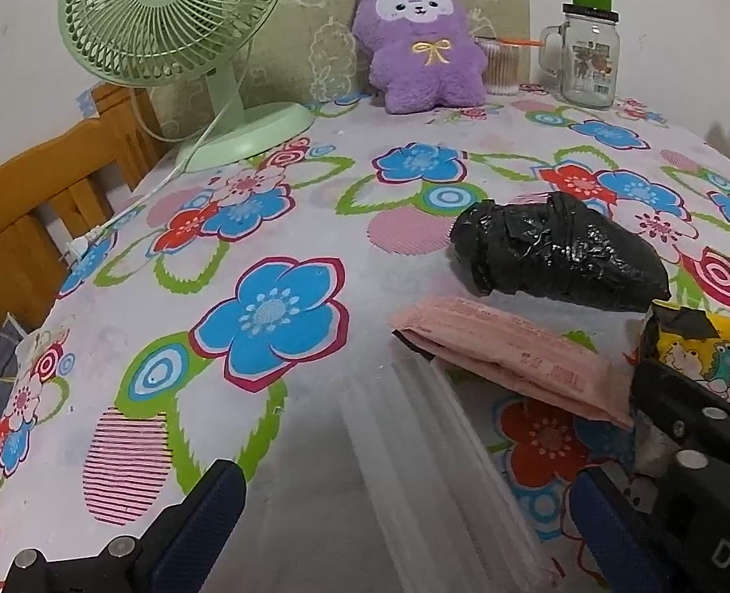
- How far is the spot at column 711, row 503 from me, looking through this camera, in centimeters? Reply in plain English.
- Depth: 4.2 centimetres.
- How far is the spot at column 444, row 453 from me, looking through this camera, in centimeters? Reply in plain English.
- Depth: 12.7 centimetres.
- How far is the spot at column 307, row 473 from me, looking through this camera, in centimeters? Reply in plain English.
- Depth: 13.1 centimetres.
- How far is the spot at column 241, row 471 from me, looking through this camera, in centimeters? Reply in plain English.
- Depth: 10.6 centimetres.
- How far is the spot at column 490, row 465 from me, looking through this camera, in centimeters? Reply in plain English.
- Depth: 11.9 centimetres.
